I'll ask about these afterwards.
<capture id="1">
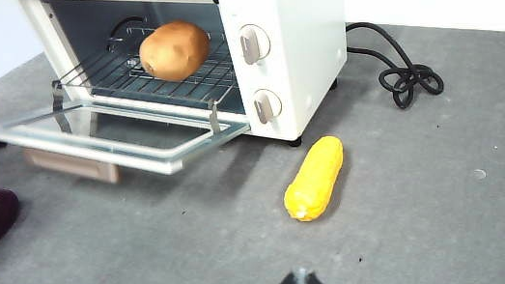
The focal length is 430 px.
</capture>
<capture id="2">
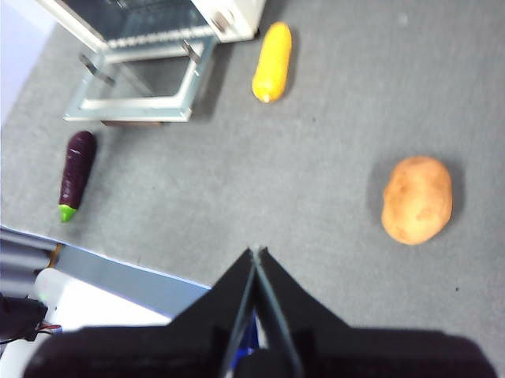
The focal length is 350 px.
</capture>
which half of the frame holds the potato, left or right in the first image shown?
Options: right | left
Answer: left
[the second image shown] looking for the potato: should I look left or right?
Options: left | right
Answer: right
